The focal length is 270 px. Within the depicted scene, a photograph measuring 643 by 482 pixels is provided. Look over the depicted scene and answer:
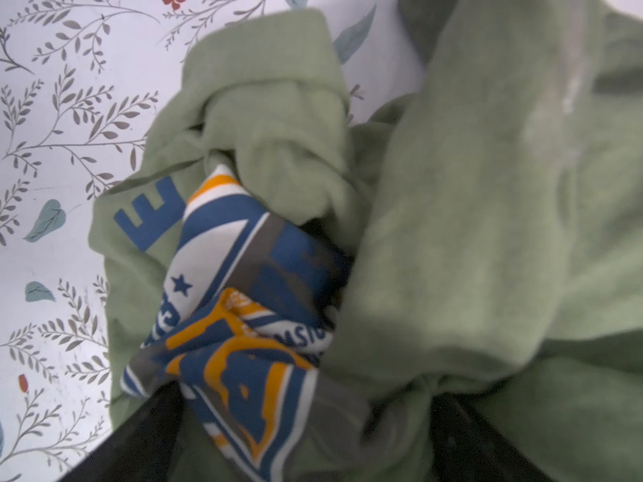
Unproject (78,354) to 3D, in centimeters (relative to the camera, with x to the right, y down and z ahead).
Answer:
(-13.2, 5.7, 13.7)

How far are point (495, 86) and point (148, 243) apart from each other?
108mm

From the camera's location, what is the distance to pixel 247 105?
0.08m

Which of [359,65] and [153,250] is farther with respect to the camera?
[359,65]

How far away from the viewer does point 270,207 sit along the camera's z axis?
78 mm

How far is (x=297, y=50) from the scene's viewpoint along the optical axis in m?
0.08

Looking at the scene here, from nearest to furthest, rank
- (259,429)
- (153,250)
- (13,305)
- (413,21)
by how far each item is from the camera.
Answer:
(259,429) → (153,250) → (413,21) → (13,305)

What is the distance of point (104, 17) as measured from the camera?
150mm

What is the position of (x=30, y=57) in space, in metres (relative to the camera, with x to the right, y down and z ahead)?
(-0.183, -0.108, 0.156)

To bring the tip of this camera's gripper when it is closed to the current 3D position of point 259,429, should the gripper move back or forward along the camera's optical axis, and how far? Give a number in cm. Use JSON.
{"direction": "back", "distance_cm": 2.7}

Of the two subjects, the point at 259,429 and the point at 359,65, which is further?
the point at 359,65

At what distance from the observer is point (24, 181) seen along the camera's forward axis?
150 mm

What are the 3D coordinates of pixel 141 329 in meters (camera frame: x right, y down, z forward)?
(-0.079, 0.036, 0.112)

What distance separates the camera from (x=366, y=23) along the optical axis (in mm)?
129

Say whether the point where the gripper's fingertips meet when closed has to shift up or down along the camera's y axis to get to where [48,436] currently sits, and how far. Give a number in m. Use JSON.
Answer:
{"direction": "down", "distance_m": 0.048}

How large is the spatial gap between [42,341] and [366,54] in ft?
0.73

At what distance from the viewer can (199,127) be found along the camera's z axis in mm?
89

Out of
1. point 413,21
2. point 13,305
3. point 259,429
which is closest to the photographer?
point 259,429

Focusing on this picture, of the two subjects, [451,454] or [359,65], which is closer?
[451,454]

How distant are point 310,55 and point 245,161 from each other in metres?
0.03

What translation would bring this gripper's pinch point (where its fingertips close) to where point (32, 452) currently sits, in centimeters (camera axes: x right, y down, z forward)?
(-15.0, 5.7, 4.2)

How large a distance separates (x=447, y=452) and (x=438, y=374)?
2.5 centimetres

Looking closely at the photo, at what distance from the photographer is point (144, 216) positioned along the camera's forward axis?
0.09 m

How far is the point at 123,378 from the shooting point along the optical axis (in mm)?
79

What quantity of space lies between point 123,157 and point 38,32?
105mm

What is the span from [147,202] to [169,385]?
58 mm

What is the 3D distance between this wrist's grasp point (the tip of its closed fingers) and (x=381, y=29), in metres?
0.15
